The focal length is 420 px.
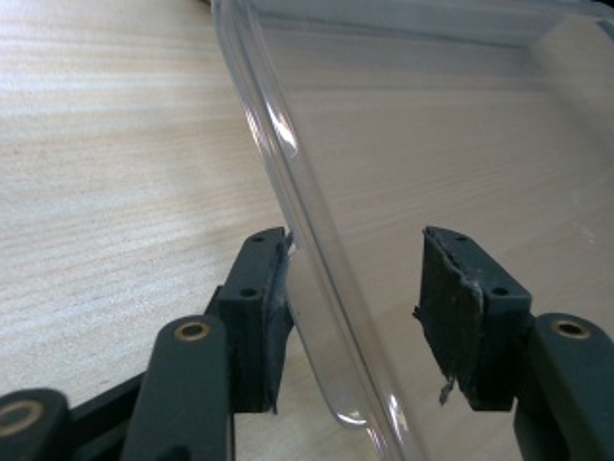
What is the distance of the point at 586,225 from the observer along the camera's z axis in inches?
8.75

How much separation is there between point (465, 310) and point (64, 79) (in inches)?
4.95

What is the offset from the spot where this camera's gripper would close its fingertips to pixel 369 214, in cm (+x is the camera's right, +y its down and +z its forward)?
(0.8, -1.3, 3.4)

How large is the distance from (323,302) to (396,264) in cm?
4.2

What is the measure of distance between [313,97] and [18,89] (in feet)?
0.320

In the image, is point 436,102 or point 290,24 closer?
point 290,24

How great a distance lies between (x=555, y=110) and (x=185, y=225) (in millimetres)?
274

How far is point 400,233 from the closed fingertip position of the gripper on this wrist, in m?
0.043

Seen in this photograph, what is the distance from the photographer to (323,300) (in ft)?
0.349

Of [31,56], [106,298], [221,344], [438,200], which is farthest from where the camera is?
[438,200]

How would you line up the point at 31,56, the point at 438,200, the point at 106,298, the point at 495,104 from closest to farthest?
1. the point at 106,298
2. the point at 31,56
3. the point at 438,200
4. the point at 495,104

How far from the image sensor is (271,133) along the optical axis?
13.5 centimetres

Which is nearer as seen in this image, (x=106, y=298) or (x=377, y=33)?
(x=106, y=298)

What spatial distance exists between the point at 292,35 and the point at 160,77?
2.60 inches

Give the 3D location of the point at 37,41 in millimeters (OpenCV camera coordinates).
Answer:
(-80, -56, 126)

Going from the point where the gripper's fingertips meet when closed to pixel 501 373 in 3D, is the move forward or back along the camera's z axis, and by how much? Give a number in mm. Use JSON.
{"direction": "back", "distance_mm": 43}

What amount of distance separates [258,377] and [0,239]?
0.069 meters

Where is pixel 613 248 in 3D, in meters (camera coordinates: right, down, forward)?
(0.171, 0.010, 0.223)

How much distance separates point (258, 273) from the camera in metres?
0.077

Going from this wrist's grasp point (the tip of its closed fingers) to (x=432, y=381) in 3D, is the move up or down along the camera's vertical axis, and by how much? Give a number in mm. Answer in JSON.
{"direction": "down", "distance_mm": 34}

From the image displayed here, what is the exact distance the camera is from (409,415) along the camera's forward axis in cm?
10.1

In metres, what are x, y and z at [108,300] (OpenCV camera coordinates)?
(-0.046, 0.016, 0.099)

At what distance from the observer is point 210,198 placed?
0.126 metres

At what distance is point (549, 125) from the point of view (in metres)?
0.262

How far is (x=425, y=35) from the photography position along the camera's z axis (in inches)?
9.24

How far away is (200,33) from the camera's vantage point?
160 millimetres
